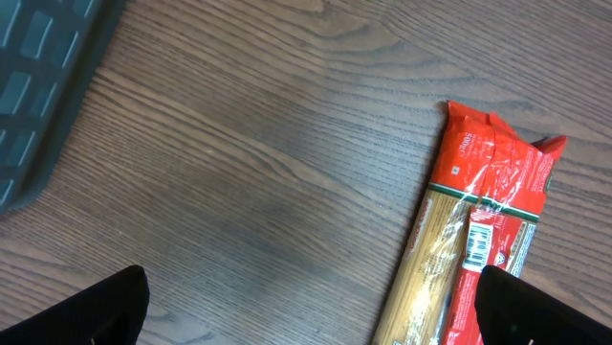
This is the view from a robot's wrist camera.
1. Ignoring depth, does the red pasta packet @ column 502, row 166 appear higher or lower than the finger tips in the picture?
In the picture, the red pasta packet @ column 502, row 166 appears higher than the finger tips.
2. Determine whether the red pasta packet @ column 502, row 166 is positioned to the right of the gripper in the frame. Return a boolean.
True
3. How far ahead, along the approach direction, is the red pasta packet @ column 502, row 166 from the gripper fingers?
I'd say 125 millimeters.
